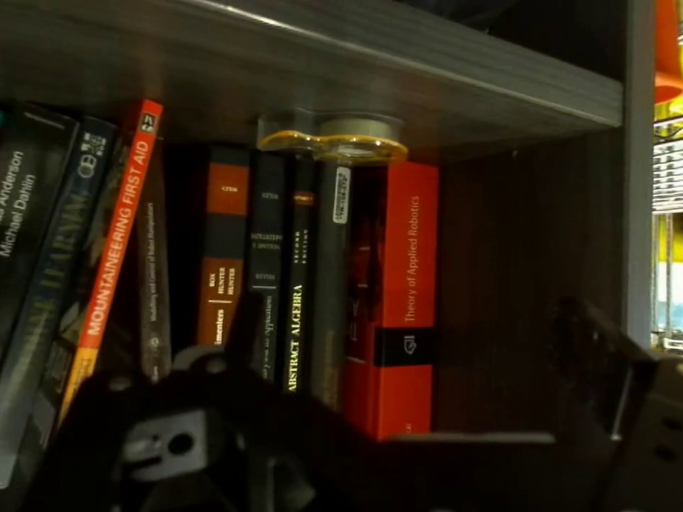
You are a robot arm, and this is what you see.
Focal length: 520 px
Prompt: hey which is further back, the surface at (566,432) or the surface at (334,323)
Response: the surface at (334,323)

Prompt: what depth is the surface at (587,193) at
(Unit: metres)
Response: 0.322 meters

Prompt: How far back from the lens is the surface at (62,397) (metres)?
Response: 0.259 meters

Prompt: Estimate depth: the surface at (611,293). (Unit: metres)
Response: 0.306 meters

